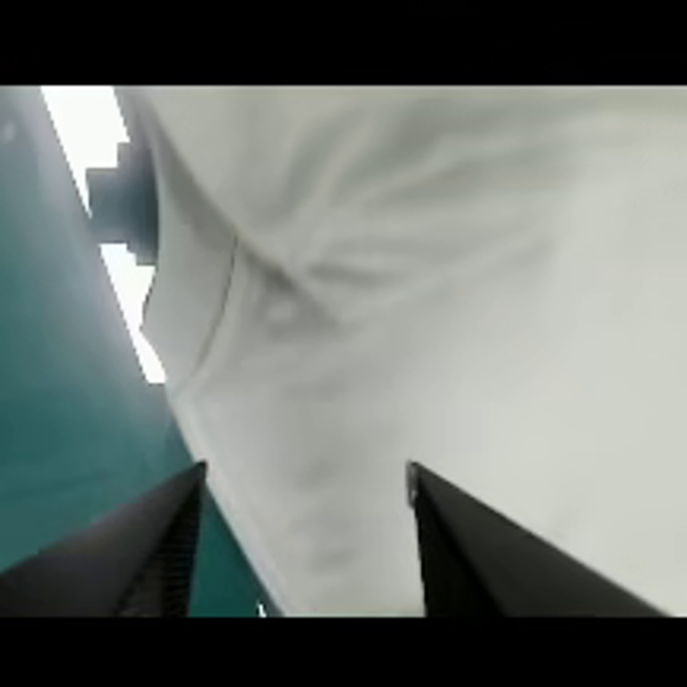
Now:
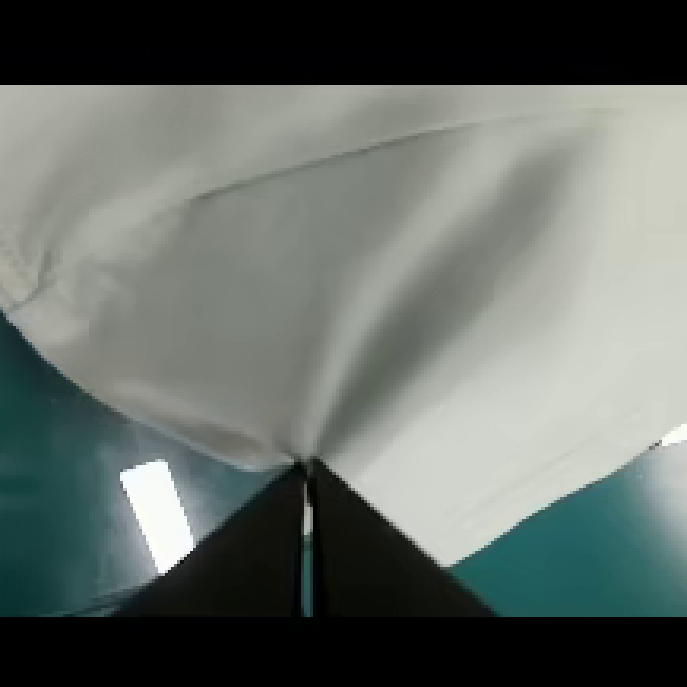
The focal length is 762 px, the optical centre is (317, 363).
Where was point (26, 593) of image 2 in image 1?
out of view
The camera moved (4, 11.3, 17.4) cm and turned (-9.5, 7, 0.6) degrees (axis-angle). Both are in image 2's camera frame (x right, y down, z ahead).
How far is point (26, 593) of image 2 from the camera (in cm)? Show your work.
Same point in image 1: out of view, so can't triangulate
Depth: about 26.5 cm
